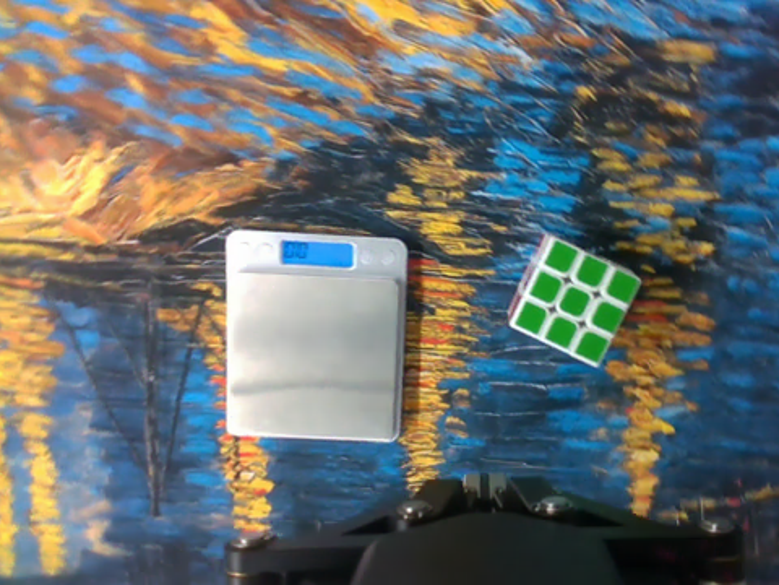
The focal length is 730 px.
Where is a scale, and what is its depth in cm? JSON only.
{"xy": [314, 332], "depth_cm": 44.0}
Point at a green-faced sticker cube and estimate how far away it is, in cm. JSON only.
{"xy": [573, 301], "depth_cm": 40.0}
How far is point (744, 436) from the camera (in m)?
0.47
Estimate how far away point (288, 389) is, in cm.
44.5
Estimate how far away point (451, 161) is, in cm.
44.2
